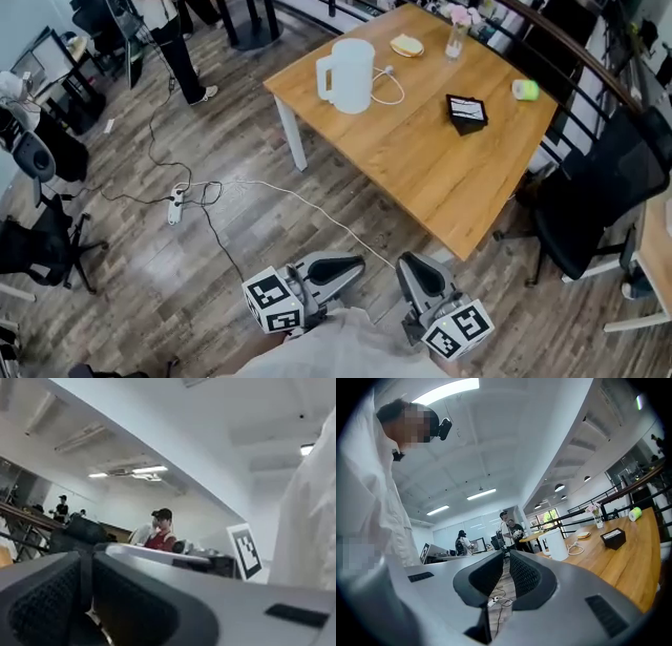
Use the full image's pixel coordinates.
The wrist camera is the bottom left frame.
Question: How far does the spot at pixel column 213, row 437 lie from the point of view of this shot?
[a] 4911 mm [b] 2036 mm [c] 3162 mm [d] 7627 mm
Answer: c

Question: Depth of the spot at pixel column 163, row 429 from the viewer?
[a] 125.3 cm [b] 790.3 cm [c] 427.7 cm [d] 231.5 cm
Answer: d

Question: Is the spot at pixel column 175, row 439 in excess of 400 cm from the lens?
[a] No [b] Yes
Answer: a

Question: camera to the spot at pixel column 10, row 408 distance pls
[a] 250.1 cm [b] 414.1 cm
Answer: b

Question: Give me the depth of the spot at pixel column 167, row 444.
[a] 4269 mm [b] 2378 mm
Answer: b

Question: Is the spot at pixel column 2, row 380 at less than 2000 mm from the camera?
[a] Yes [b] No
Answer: b

